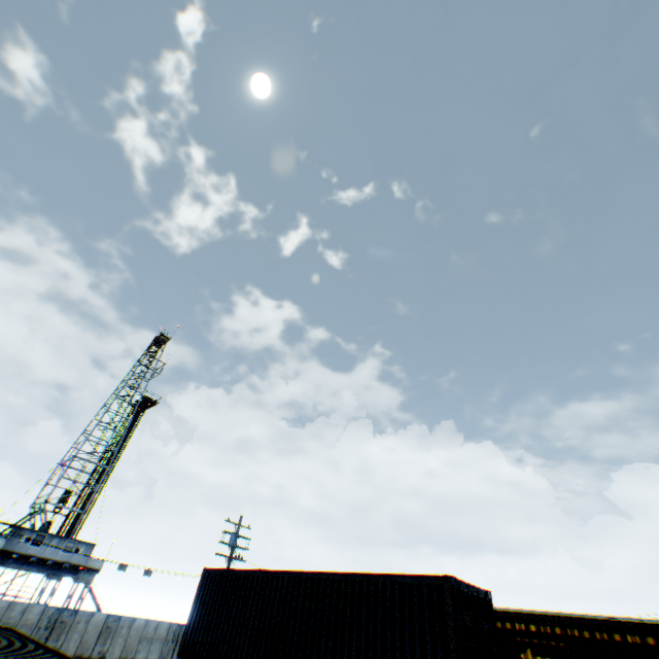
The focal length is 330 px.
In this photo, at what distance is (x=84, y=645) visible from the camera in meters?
26.9

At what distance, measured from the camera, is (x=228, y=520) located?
2300 centimetres

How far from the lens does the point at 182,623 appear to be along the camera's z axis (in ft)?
106

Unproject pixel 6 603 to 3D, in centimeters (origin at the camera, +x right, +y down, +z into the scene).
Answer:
(-2420, 2057, 2470)

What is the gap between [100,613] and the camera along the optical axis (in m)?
28.3

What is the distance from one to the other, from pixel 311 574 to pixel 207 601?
19.9 feet

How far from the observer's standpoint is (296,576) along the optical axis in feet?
39.2

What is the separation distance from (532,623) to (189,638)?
13.8m

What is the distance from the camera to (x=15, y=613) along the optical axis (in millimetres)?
24875

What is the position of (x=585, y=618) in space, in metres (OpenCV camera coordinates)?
(9.36, 10.57, 12.05)

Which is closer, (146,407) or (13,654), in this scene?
(13,654)

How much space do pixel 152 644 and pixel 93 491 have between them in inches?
727

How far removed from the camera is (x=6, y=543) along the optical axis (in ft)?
92.4

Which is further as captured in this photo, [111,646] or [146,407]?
[146,407]

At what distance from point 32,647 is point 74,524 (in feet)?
113

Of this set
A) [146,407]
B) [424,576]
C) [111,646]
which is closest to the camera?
[424,576]

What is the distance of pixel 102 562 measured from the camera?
1309 inches

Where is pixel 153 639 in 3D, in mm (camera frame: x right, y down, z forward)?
(-16143, 28545, 30297)

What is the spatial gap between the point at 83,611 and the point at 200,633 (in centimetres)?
2373

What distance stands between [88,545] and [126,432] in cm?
1277

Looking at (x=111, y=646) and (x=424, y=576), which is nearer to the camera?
(x=424, y=576)

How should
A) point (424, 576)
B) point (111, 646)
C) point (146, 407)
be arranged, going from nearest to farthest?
point (424, 576)
point (111, 646)
point (146, 407)

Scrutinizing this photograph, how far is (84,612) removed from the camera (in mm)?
27625
